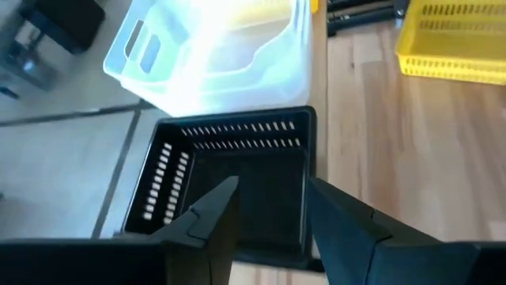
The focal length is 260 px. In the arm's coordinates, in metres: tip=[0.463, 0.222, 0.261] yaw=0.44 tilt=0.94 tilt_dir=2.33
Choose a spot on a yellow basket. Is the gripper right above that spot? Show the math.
Yellow basket: pixel (451, 47)
Going straight down, the gripper lands at: (346, 256)
Error right in the image ≈ 0.203 m
Error up in the image ≈ 0.281 m
Image right, in the arm's axes = (cos(yaw), sin(yaw)) = (cos(0.44), sin(0.44)) = (0.905, 0.426)
Image up, in the arm's axes = (-sin(yaw), cos(yaw)) = (-0.426, 0.905)
Move = error right × image right + error up × image up = 0.203 × (0.905, 0.426) + 0.281 × (-0.426, 0.905) = (0.064, 0.341) m
Target = tip + move = (0.463, 0.222) + (0.064, 0.341) = (0.527, 0.563) m
Distance to move = √(0.064² + 0.341²) = 0.347 m
Lined up (within 0.02 m)? 0.347 ≥ 0.02, so no
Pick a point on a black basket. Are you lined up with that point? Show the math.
Black basket: pixel (255, 146)
Going straight down, the gripper lands at: (346, 256)
Error right in the image ≈ -0.053 m
Error up in the image ≈ 0.086 m
Image right, in the arm's axes = (cos(yaw), sin(yaw)) = (cos(0.44), sin(0.44)) = (0.905, 0.426)
Image up, in the arm's axes = (-sin(yaw), cos(yaw)) = (-0.426, 0.905)
Move = error right × image right + error up × image up = -0.053 × (0.905, 0.426) + 0.086 × (-0.426, 0.905) = (-0.085, 0.055) m
Target = tip + move = (0.463, 0.222) + (-0.085, 0.055) = (0.378, 0.277) m
Distance to move = √((-0.085)² + 0.055²) = 0.101 m
Lined up (within 0.02 m)? 0.101 ≥ 0.02, so no
